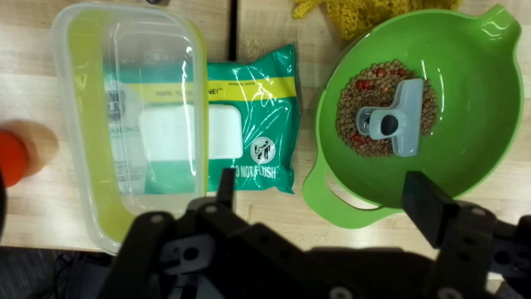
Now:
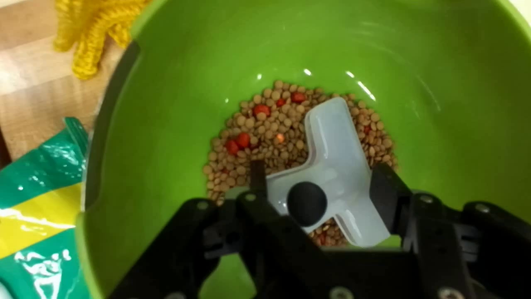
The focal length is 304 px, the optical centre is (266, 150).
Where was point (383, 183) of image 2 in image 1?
on the gripper
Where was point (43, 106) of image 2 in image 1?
[266, 25]
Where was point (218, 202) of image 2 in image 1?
[341, 110]
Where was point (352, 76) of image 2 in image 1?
[439, 71]
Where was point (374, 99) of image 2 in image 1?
[442, 87]
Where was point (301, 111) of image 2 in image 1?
[400, 80]
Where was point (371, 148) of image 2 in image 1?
[425, 109]
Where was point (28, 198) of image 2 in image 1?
[264, 78]
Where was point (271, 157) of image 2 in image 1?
[376, 97]
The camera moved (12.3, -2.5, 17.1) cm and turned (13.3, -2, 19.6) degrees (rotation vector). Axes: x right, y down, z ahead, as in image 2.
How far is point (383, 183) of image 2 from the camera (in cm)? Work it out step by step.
In image 1: it moves with the camera, so can't triangulate
Estimated depth ≈ 15.2 cm
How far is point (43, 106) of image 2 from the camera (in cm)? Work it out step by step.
In image 1: (266, 25)
Lens distortion: small
With the camera's turn undone = (266, 25) rotated by (-13.3, 2, -19.6) degrees = (248, 105)
Shift in x = 248 - 43 = 205 px
Pixels from centre = 248 - 266 = -18 px
Depth = (focal length * move right - pixels from centre * move ahead) / shift = (304 * 12.3 - (-18) * 17.1) / 205 = (3739.2 - (-307.8)) / 205 = 4047 / 205 = 19.7 cm
